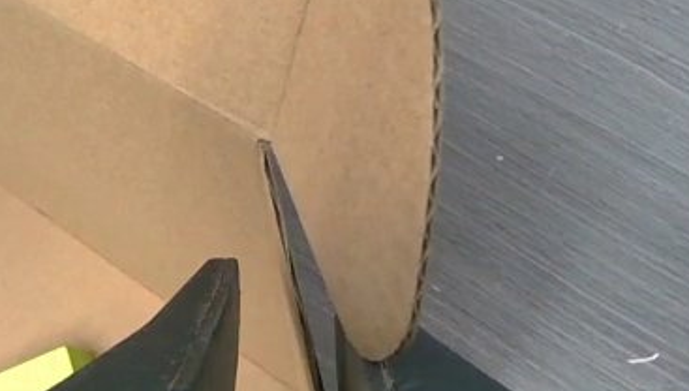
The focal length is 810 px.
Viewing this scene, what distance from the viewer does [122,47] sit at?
124 millimetres

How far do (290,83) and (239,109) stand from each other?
1.0cm

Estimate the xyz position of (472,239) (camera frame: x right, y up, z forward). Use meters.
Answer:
(0.055, -0.019, 0.359)

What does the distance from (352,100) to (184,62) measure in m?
0.029

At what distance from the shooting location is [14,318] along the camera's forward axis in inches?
15.05

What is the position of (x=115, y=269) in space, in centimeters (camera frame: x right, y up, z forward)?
(-10.8, -3.5, 37.7)

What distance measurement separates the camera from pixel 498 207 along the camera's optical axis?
1.181 ft

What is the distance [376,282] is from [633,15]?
0.301 meters

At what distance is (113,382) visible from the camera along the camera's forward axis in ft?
0.288

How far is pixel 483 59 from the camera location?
14.78 inches

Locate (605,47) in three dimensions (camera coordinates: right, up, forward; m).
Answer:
(0.116, 0.066, 0.367)

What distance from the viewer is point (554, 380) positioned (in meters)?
0.342

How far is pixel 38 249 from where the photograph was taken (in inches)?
15.18

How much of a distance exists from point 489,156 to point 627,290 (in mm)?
81

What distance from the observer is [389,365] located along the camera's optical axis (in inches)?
3.72

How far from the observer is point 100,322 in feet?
1.227
